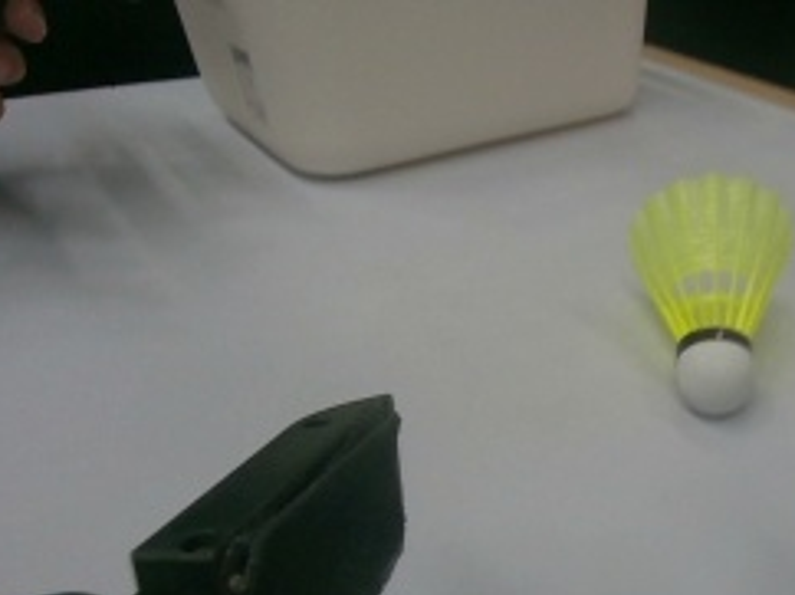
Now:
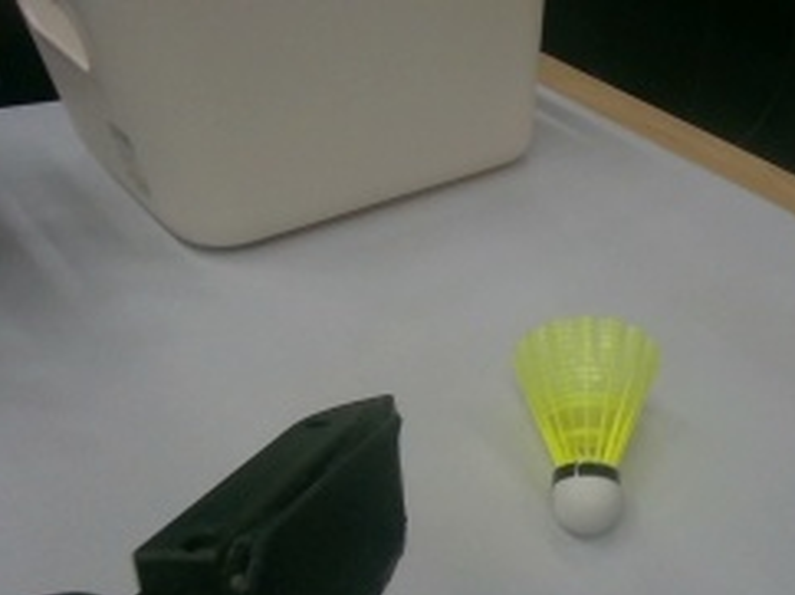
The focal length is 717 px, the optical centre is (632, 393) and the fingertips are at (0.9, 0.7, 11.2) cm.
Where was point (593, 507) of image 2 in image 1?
[723, 376]
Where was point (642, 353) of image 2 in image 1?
[775, 219]
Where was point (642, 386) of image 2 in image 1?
[776, 256]
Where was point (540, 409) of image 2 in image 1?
[660, 283]
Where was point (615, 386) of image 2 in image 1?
[747, 250]
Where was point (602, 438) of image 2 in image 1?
[733, 305]
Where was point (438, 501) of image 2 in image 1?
[549, 385]
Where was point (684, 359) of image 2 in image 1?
out of view
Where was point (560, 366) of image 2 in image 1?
[683, 229]
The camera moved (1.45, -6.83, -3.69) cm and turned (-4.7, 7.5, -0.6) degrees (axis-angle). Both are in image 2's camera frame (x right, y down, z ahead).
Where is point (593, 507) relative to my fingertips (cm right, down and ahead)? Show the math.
Match in image 1: (723, 376)
Lens distortion: small
With the camera's turn undone = (723, 376) rotated by (4.7, -7.5, 0.6) degrees = (629, 318)
Shift in y = 318 - 507 = -189 px
Pixels from centre = 318 - 393 = -75 px
Depth = (focal length * move down - pixels from centre * move ahead) / shift = (717 * (-6.83) - (-75) * (-3.69)) / (-189) = (-4897.11 - 276.75) / (-189) = -5173.86 / (-189) = 27.4 cm
Right of the camera = (x - centre x) * depth / focal length = (593 - 632) * 27.4 / 717 = -1.5 cm
Down from the camera = (y - centre y) * depth / focal length = (507 - 393) * 27.4 / 717 = 4.4 cm
Offset = (right, down, depth) - fingertips = (-1.5, 4.4, 27.4) - (0.9, 0.7, 11.2) = (-2.4, 3.7, 16.2) cm
Would closing now pinch that exact spot? no
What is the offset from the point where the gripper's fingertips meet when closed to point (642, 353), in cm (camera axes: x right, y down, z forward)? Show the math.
Match in image 1: (775, 219)
Lens distortion: small
With the camera's turn undone = (775, 219) rotated by (4.7, -7.5, 0.6) degrees = (684, 160)
Shift in y = 160 - 353 = -193 px
Pixels from centre = 160 - 393 = -233 px
Depth = (focal length * move down - pixels from centre * move ahead) / shift = (717 * (-6.83) - (-233) * (-3.69)) / (-193) = (-4897.11 - 859.77) / (-193) = -5756.88 / (-193) = 29.8 cm
Right of the camera = (x - centre x) * depth / focal length = (642 - 632) * 29.8 / 717 = 0.4 cm
Down from the camera = (y - centre y) * depth / focal length = (353 - 393) * 29.8 / 717 = -1.7 cm
Offset = (right, down, depth) - fingertips = (0.4, -1.7, 29.8) - (0.9, 0.7, 11.2) = (-0.5, -2.4, 18.6) cm
Would closing now pinch that exact spot? no
